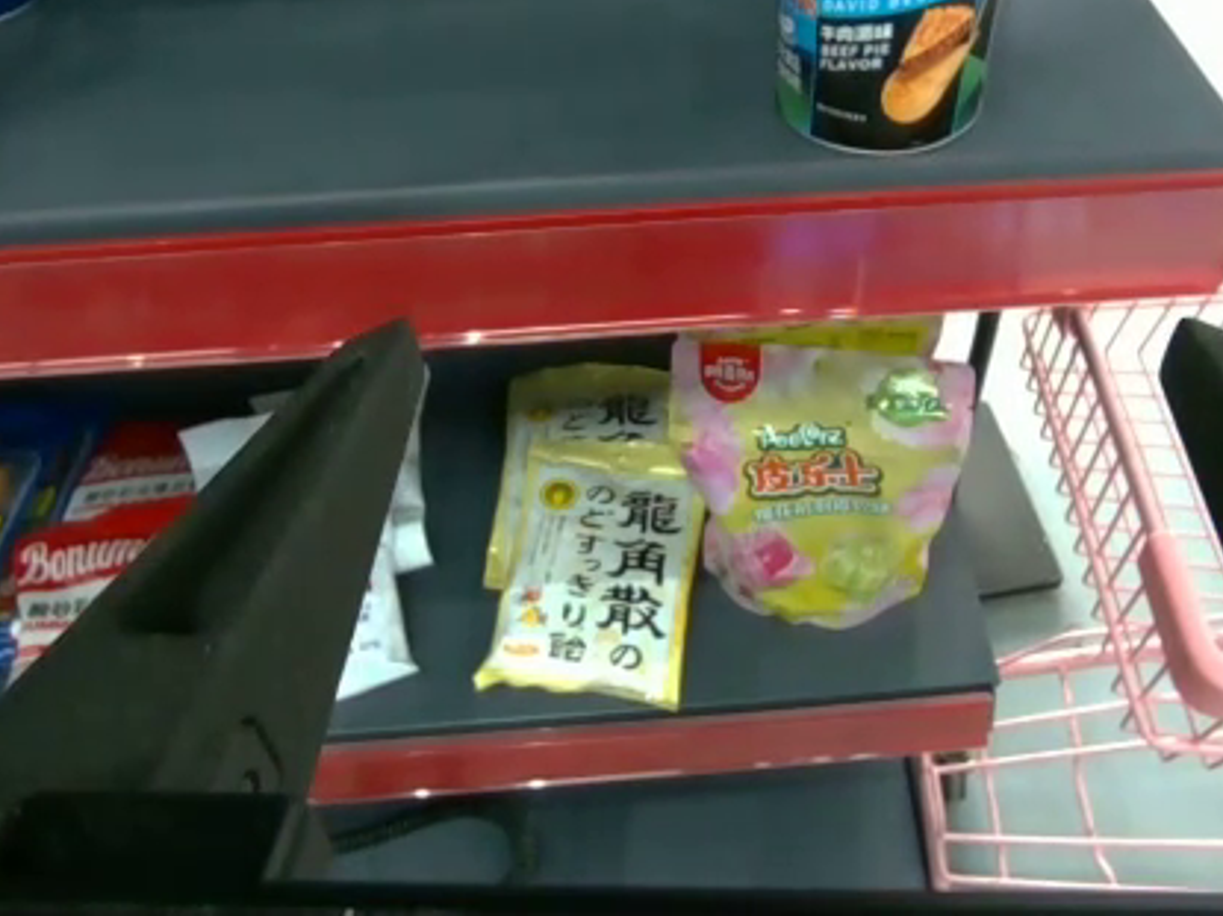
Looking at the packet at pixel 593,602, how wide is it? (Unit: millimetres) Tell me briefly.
Best guess: 120mm.
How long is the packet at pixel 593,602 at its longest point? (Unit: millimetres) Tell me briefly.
It comes to about 182mm.
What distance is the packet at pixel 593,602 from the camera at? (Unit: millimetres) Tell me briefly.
Estimated at 660mm.
